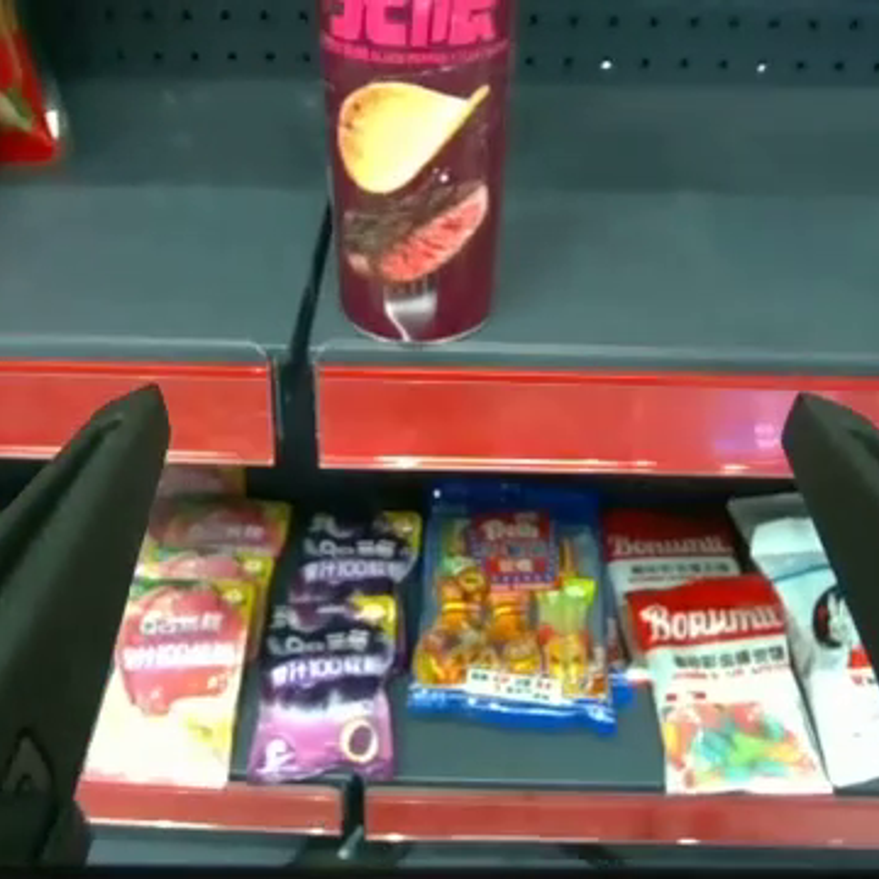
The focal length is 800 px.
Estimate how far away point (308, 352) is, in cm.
31.3
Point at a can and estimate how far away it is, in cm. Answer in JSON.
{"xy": [413, 52], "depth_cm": 24.1}
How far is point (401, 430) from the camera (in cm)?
31.0
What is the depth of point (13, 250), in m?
0.369
